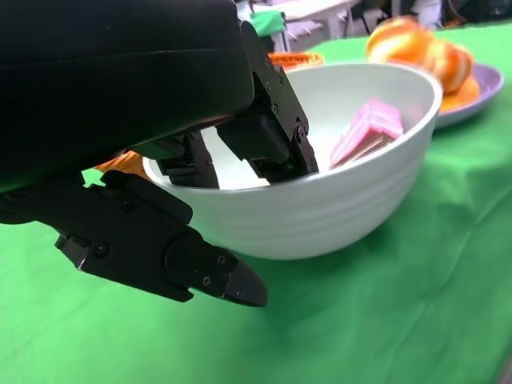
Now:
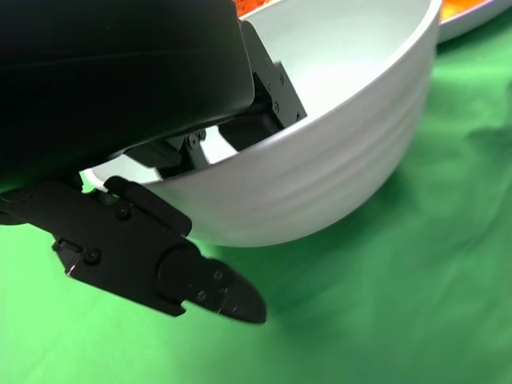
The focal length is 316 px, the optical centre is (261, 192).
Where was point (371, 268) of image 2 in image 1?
[355, 299]
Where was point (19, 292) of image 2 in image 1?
out of view
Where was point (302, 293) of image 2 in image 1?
[293, 314]
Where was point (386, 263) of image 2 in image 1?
[367, 297]
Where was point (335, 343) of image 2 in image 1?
[322, 358]
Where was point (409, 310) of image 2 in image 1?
[385, 336]
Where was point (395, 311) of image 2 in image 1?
[374, 336]
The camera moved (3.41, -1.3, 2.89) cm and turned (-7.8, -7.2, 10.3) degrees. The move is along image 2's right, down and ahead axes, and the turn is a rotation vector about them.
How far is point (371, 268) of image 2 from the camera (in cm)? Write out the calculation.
In image 1: (355, 299)
Lens distortion: small
Corrected for the turn = (355, 299) rotated by (7.8, 7.2, -10.3) degrees = (410, 235)
Shift in x = 410 - 371 = 39 px
Pixels from centre = 410 - 261 = 149 px
Depth = (focal length · move right - pixels from centre · move ahead) / shift = (316 · 3.41 - 149 · 2.89) / 39 = (1077.56 - 430.61) / 39 = 646.95 / 39 = 16.6 cm
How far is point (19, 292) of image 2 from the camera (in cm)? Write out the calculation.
In image 1: out of view, so can't triangulate
Estimated depth ≈ 31.2 cm
